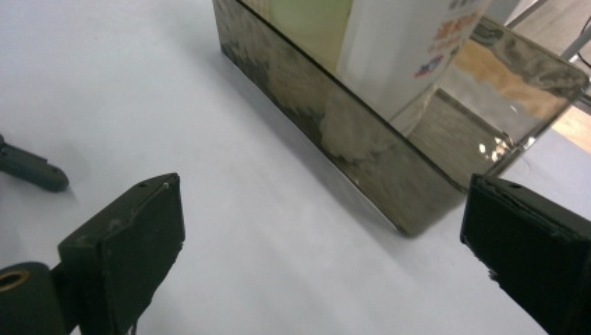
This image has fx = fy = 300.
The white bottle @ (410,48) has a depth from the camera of 16 centimetres.
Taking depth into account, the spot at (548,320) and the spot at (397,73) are 13 centimetres apart.
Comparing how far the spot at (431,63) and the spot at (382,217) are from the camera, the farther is the spot at (382,217).
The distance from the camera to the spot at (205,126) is 26 centimetres.
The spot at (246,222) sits 22 centimetres from the camera.
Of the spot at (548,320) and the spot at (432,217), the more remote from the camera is the spot at (432,217).
